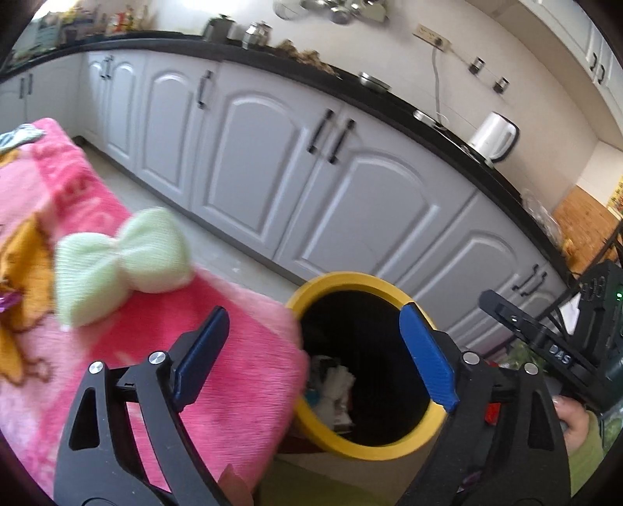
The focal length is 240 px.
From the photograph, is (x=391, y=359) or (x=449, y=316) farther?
(x=449, y=316)

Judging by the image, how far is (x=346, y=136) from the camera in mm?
545

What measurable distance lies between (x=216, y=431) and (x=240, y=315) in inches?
3.88

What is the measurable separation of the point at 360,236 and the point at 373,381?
410mm

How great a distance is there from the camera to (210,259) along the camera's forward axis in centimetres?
88.8

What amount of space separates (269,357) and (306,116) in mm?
561

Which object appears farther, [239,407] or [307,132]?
[307,132]

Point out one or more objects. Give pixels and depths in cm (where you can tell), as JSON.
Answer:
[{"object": "yellow-rimmed black trash bin", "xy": [389, 451]}, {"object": "pale green bow", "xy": [120, 256], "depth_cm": 14.0}, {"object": "pink blanket", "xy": [152, 324], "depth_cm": 14.8}, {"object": "kettle", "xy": [492, 136], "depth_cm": 66.5}]

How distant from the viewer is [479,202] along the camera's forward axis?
51.0 cm

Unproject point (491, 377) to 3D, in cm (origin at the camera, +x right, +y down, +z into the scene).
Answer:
(6.0, 4.4, 5.5)

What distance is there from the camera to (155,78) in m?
0.573

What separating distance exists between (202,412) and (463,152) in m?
0.632

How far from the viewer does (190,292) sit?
0.586ft

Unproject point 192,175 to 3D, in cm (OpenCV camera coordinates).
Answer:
(-43.5, -26.3, 77.3)

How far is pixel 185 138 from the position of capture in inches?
27.23

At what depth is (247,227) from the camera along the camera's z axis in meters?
0.822

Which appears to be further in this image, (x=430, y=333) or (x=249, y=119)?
(x=249, y=119)

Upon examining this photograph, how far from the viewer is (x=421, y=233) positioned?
621 millimetres
